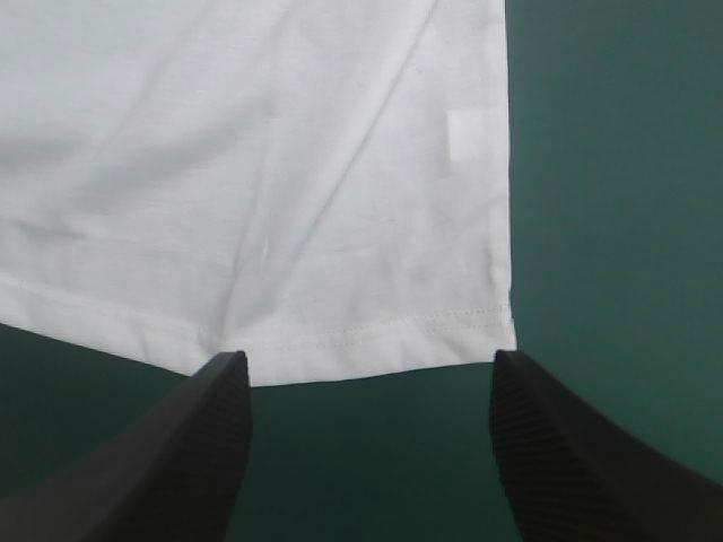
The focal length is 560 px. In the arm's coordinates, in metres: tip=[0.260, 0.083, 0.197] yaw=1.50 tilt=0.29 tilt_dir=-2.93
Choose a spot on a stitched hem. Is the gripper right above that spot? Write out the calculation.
Stitched hem: at (373, 328)
Spot straight below the gripper: (384, 299)
Error right in the picture ≈ -0.004 m
Error up in the picture ≈ -0.012 m
Picture right, in the arm's axes = (cos(yaw), sin(yaw)) = (cos(1.50), sin(1.50)) = (0.071, 0.997)
Picture up, in the arm's axes = (-sin(yaw), cos(yaw)) = (-0.997, 0.071)
Move = error right × picture right + error up × picture up = -0.004 × (0.071, 0.997) + (-0.012) × (-0.997, 0.071) = (0.012, -0.005) m
Target = tip + move = (0.260, 0.083) + (0.012, -0.005) = (0.272, 0.078) m
Distance to move = √(0.012² + (-0.005)²) = 0.013 m
Lined up (within 0.02 m)? 0.013 < 0.02, so yes
